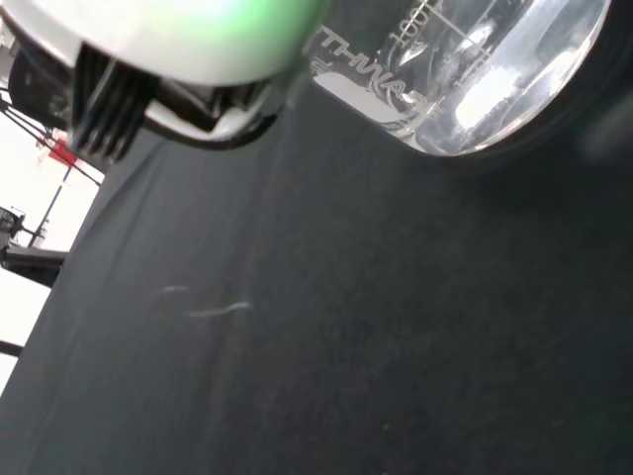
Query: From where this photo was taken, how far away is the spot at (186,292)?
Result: 29.0 cm
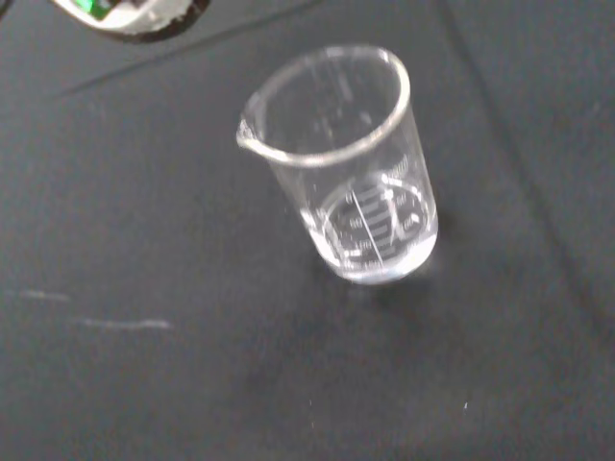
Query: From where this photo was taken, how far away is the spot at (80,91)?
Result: 50.4 cm
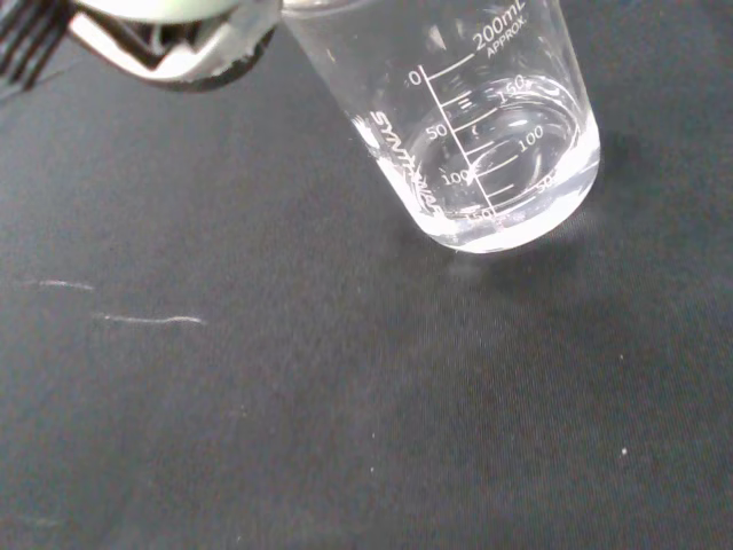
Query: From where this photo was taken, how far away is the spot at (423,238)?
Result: 24.1 cm
